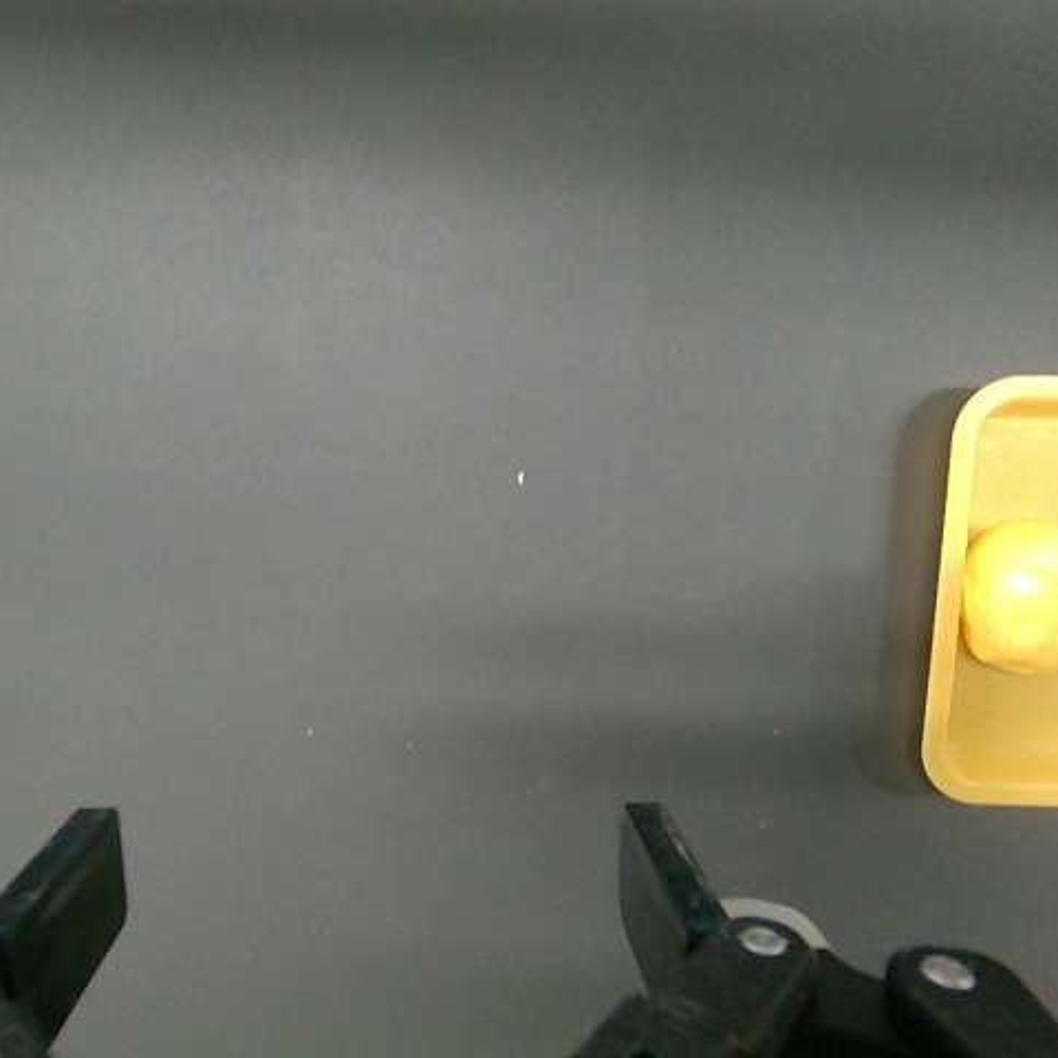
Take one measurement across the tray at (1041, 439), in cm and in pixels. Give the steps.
Actual size: about 26.3 cm
Edge pixels: (1023, 378), (1023, 803)
Size in the image = 803 - 378 = 425 px
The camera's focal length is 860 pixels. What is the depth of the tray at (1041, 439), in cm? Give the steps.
Distance = focal length * actual size / size in the image = 860 * 26.3 / 425 = 53.2 cm
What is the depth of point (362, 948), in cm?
59.4
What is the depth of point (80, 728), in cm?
58.1
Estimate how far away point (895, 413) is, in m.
0.526
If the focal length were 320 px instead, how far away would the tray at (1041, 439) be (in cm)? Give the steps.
Distance = focal length * actual size / size in the image = 320 * 26.3 / 425 = 19.8 cm
